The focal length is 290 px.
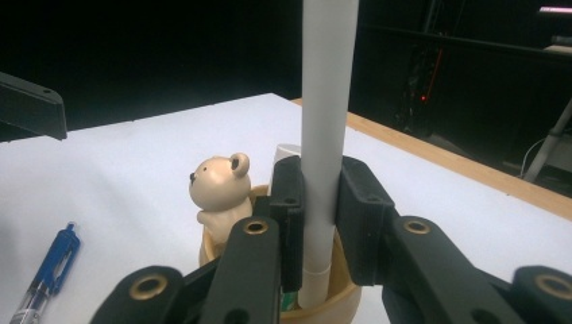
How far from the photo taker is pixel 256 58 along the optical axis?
4.106ft

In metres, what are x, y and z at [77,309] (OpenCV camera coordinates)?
(-0.122, 0.087, 0.170)

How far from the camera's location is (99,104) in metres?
0.917

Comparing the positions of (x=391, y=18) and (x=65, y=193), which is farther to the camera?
(x=391, y=18)

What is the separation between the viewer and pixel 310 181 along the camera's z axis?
8.7 cm

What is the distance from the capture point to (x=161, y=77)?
1014 mm

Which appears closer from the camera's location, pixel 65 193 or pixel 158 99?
pixel 65 193

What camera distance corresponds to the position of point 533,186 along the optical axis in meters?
0.367

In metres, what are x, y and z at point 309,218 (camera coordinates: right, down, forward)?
(0.007, 0.018, 0.093)

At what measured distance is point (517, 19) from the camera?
1.477 meters

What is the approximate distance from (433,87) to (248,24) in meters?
1.305

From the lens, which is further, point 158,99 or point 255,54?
point 255,54

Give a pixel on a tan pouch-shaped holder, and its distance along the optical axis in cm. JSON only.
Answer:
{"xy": [337, 300], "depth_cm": 9.0}

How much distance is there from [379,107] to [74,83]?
1244 mm

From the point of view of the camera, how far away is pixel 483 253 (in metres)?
0.234

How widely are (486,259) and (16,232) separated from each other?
357 mm

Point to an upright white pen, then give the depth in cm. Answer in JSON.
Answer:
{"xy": [324, 127], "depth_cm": 7.6}

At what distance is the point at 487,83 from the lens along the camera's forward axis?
1546 millimetres

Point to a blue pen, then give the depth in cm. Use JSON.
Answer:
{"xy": [45, 277], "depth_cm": 17.5}

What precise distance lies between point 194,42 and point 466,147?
158.0cm
